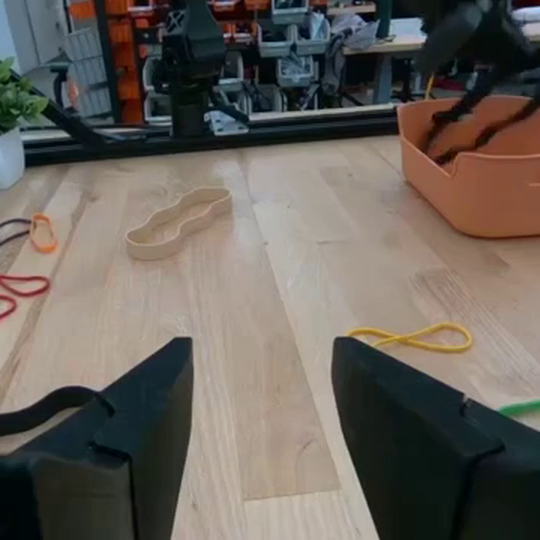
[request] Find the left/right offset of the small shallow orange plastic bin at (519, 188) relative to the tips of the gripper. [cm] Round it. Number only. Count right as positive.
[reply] 23
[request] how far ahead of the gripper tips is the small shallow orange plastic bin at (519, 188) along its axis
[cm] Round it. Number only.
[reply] 29
